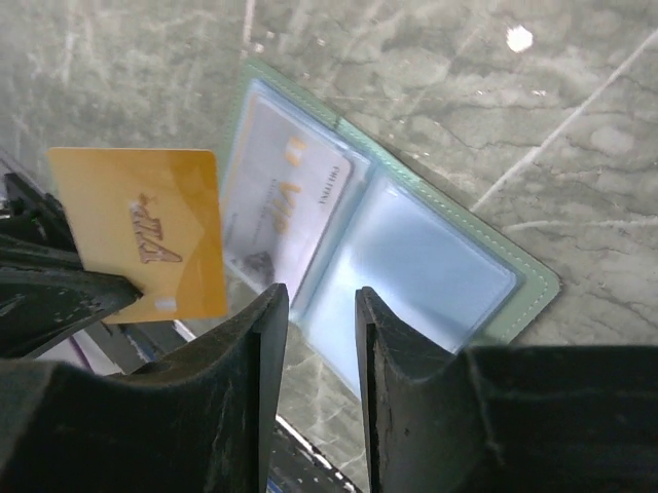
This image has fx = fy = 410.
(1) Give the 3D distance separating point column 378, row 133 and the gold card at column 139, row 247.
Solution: 104 mm
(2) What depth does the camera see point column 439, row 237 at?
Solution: 149 mm
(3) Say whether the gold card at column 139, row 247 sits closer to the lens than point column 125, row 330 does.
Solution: yes
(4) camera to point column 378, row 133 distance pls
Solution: 156 mm
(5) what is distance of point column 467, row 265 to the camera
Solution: 146 mm
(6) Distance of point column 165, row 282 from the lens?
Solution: 173 mm
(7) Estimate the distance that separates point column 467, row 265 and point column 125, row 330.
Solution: 313 mm
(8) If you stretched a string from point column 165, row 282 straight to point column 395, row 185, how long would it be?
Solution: 105 mm
